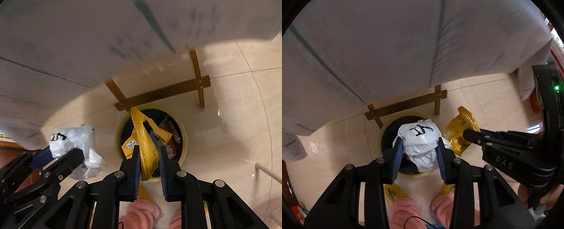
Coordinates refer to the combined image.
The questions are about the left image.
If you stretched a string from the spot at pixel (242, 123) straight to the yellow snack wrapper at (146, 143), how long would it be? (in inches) 23.2 inches.
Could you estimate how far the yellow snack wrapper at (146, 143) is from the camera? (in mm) 110 millimetres.
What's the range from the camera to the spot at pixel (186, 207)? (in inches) 1.7 inches.
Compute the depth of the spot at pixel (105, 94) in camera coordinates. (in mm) 872 millimetres.
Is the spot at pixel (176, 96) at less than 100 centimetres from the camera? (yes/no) Yes.
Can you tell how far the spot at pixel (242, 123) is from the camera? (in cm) 44.9 centimetres.
